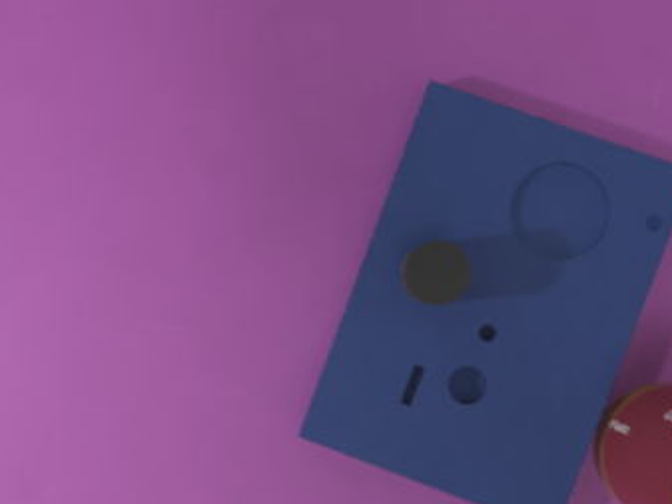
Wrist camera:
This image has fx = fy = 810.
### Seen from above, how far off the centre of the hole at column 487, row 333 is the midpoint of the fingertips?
Roughly 7 cm

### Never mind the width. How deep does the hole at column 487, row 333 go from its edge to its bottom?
Roughly 1 cm

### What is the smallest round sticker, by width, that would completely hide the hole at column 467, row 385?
Roughly 2 cm

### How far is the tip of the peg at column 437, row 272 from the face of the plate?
Roughly 3 cm

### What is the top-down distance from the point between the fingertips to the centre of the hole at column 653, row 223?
Roughly 16 cm

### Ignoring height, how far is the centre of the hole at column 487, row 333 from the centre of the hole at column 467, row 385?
Roughly 3 cm

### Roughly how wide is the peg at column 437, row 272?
Roughly 3 cm

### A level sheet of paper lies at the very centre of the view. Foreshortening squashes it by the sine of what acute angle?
Roughly 87°

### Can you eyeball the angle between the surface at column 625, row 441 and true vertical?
Roughly 0°

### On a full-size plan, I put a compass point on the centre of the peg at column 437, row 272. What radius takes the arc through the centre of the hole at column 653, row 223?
Roughly 10 cm

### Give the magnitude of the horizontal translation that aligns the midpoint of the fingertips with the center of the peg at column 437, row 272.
Roughly 6 cm

